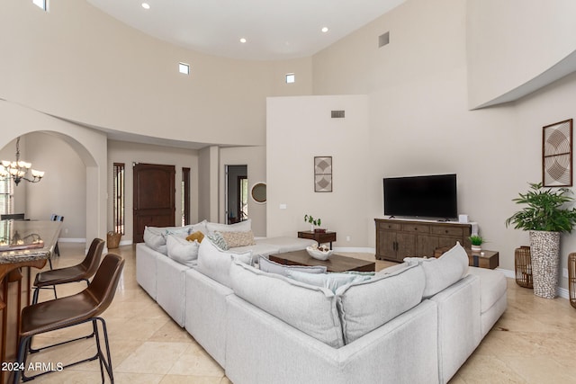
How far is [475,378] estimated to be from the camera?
83.9 inches

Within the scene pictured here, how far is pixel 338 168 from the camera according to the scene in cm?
668

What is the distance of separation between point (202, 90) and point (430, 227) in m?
6.38

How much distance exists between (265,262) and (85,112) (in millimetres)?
5496

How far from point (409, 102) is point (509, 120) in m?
1.74

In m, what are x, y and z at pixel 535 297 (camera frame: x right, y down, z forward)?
(3.14, 1.34, 3.77)

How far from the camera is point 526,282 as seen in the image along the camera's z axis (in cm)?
412

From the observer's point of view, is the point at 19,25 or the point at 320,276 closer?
the point at 320,276

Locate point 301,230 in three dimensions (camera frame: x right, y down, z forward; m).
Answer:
(0.30, 0.89, 6.81)

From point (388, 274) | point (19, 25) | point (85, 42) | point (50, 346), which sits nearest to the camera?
point (388, 274)

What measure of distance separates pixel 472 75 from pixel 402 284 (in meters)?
4.73

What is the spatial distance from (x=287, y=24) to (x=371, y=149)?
135 inches

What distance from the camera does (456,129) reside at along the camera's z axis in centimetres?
526

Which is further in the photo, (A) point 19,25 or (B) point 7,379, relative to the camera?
(A) point 19,25

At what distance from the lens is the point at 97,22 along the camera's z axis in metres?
5.89

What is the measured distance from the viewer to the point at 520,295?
3.83 meters

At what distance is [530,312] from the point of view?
328 cm

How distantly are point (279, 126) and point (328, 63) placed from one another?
2351 millimetres

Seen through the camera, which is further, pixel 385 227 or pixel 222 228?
pixel 385 227

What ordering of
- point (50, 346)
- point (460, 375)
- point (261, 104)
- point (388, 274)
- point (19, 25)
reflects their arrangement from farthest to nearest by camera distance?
point (261, 104), point (19, 25), point (50, 346), point (460, 375), point (388, 274)

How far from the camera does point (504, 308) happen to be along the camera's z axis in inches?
119

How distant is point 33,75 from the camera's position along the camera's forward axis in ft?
15.5

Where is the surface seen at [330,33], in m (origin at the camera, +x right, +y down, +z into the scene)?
(1.03, -3.80, 7.12)
